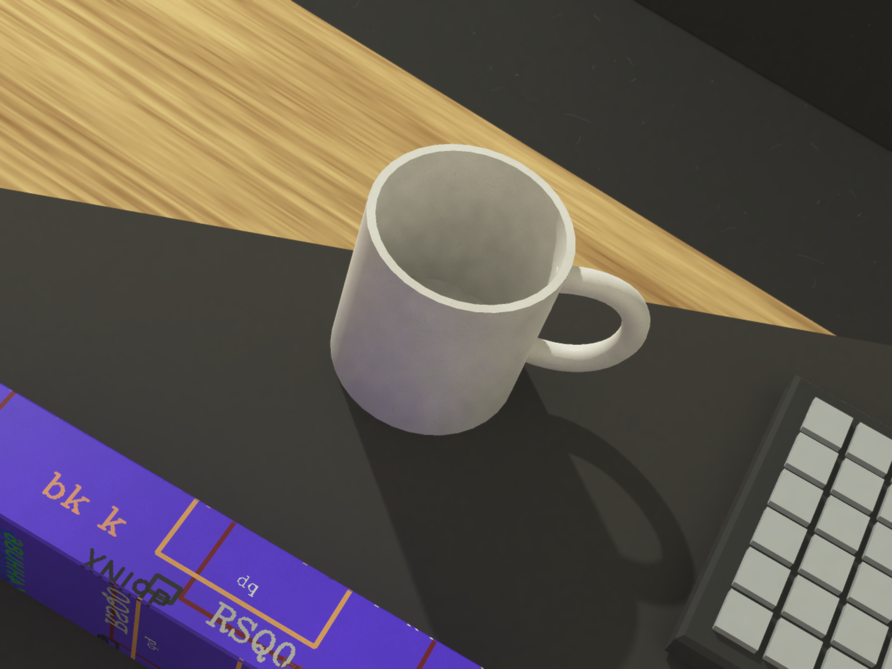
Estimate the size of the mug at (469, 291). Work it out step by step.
True size: about 9.1 cm
Opposite edges: (408, 152), (512, 386)
Size in pixels = sqrt((512 - 408)^2 + (386 - 152)^2) = 256 px
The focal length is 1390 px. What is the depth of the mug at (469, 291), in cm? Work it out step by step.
Distance from the camera = focal length * true size / size in pixels = 1390 * 9.1 / 256 = 49.4 cm
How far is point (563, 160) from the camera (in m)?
1.612
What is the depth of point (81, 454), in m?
0.416
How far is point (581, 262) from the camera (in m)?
0.564
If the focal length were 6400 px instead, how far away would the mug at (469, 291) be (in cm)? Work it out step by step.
Distance from the camera = focal length * true size / size in pixels = 6400 * 9.1 / 256 = 227.5 cm
